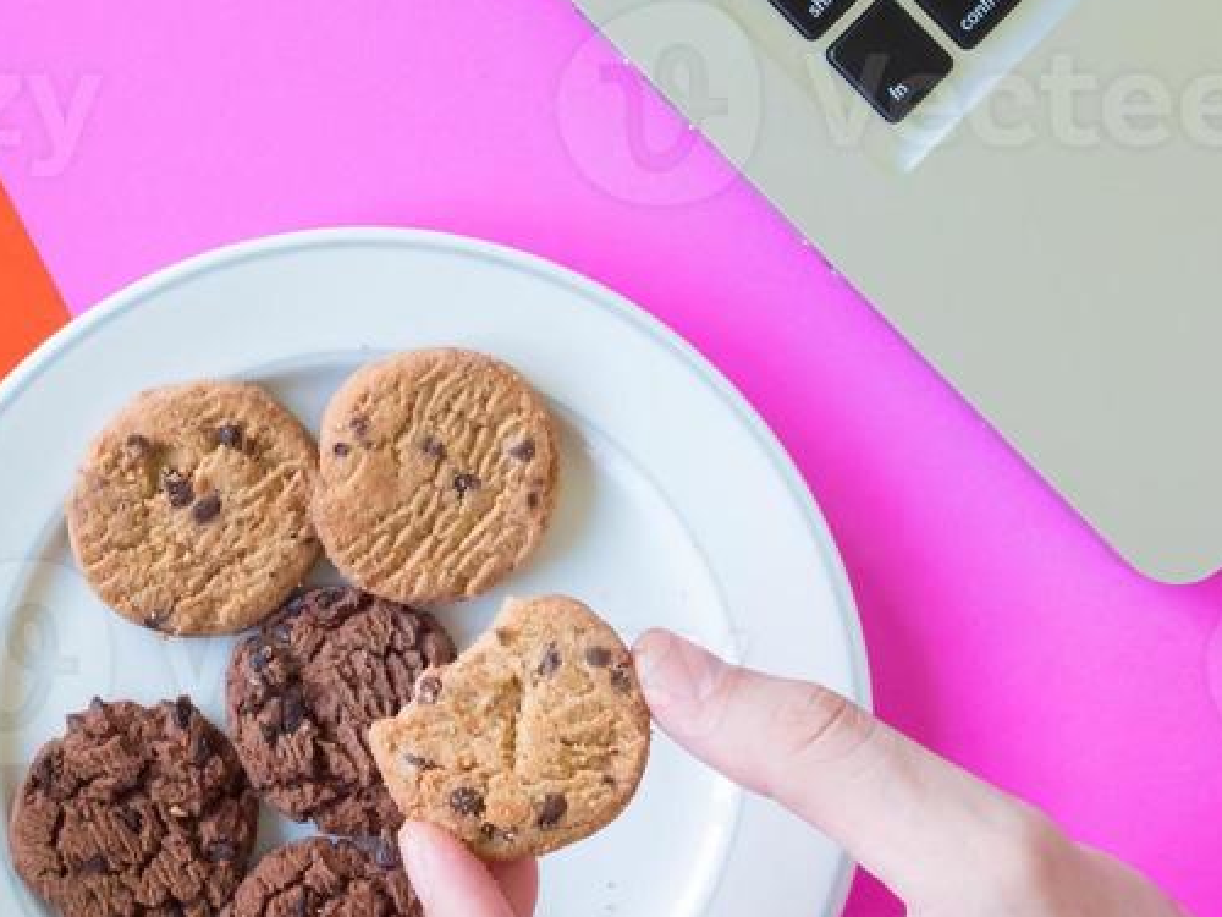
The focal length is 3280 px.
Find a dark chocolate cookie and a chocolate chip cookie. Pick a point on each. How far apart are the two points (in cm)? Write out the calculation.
Dark chocolate cookie: at (133, 822), depth ≈ 54.8 cm
Chocolate chip cookie: at (521, 734), depth ≈ 54.0 cm
Offset in the image plane ≈ 6.6 cm
Depth offset = 54.8 − 54.0 = 0.8 cm
Total distance = √(offset in the image plane² + depth offset²) = √(6.6² + 0.8²) = 6.6 cm
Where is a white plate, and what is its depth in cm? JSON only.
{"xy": [54, 649], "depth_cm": 55.7}
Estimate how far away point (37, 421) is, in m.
0.550
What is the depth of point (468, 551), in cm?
55.0
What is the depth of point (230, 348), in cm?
55.2
